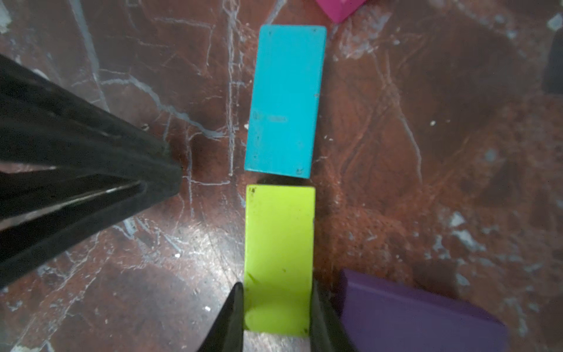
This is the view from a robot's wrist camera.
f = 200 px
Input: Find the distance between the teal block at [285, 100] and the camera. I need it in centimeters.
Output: About 8.5 cm
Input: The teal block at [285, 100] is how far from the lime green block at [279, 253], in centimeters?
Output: About 6.1 cm
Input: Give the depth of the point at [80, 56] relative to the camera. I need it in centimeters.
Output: About 11.6 cm
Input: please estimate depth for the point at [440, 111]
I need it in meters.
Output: About 0.091 m
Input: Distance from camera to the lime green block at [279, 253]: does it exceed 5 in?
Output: No
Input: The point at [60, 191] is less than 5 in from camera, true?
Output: Yes
